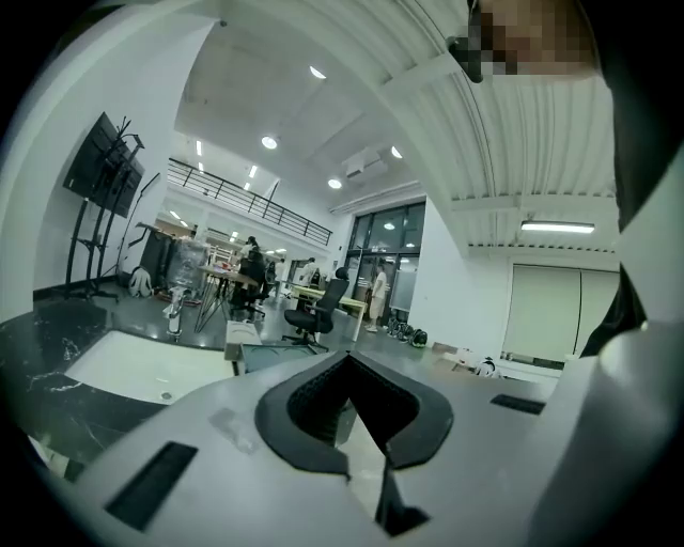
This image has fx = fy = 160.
The real-world distance between pixel (309, 317) and pixel (302, 343) is approximately 1.2 feet.
Of pixel (366, 189) and pixel (302, 343), the one sitting further away is pixel (366, 189).
Relative to the camera, pixel (431, 267) sits at a depth of 13.0 feet.
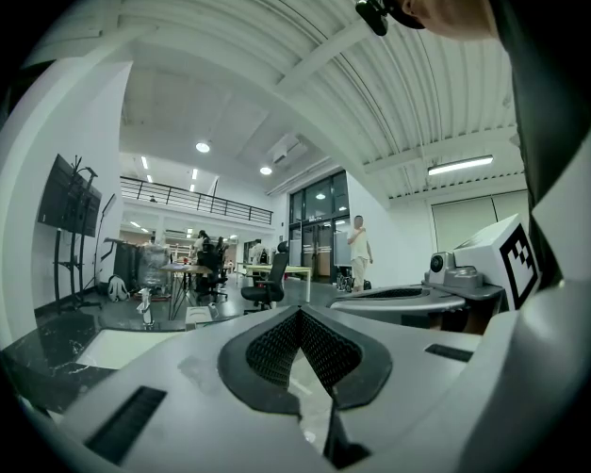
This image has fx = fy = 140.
The real-world distance between pixel (190, 320) and pixel (235, 205) is approximately 21.1 feet.
Of pixel (217, 174) and pixel (190, 320), the one sitting further away is pixel (217, 174).
Relative to the camera, pixel (287, 162) sits at a depth of 18.6 feet.
